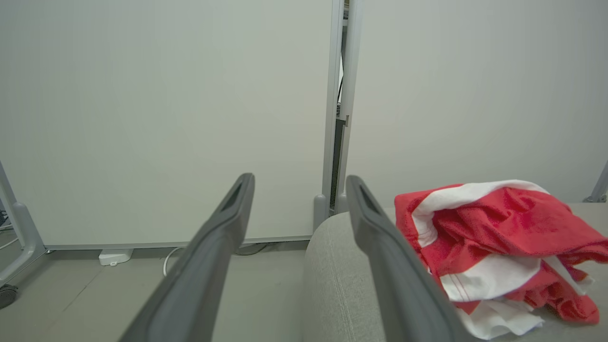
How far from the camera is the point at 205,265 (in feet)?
0.211

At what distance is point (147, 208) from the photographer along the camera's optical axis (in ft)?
2.418

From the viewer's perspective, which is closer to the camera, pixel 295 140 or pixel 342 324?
pixel 342 324

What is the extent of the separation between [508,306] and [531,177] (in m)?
0.842

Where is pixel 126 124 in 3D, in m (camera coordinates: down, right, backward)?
(-0.130, -0.487, -0.636)

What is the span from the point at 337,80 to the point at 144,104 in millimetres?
534

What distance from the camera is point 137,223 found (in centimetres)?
75.3

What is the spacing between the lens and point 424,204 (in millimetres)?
266

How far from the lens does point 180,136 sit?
0.663m

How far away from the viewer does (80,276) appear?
2.414 ft

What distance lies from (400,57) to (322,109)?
0.252 meters

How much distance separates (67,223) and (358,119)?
3.247 feet

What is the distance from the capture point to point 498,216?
23.1 centimetres

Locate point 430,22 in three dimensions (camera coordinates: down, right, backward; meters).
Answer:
(-0.395, 0.343, -0.600)

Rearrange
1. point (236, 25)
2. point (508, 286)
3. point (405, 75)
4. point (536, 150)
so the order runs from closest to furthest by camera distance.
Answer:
point (508, 286)
point (236, 25)
point (405, 75)
point (536, 150)

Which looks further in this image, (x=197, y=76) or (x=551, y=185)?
(x=551, y=185)

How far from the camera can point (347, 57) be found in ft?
2.062

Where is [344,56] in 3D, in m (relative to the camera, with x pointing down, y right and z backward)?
(-0.313, 0.118, -0.631)

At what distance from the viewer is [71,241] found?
757 mm

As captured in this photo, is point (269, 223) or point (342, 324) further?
point (269, 223)

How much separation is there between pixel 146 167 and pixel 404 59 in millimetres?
811

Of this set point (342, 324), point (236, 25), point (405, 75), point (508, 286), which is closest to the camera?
point (508, 286)

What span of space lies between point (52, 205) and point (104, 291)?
1.057 feet
